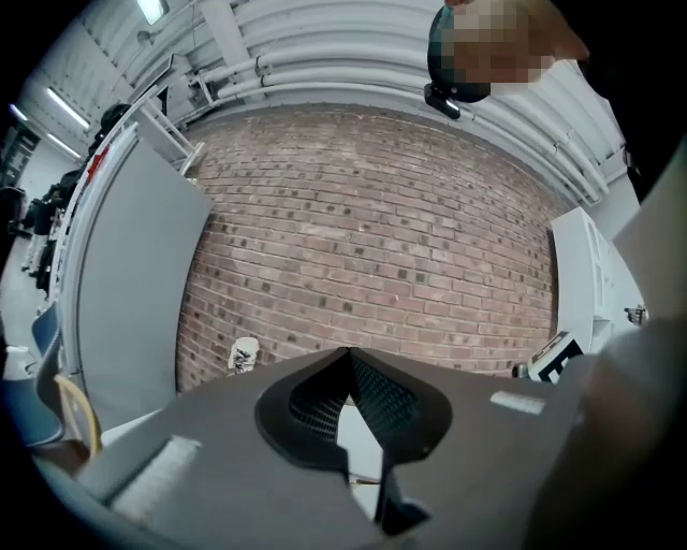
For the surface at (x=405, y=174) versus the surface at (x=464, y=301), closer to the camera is the surface at (x=464, y=301).
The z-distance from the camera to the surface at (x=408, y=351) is 23.0 in.
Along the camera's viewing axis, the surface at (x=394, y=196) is 27.9 in out.
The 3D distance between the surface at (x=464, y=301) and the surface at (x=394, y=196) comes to 22.6 in.
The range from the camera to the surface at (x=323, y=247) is 26.3 in.
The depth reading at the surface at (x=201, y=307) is 24.7 in.
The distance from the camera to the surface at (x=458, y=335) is 23.2 in.
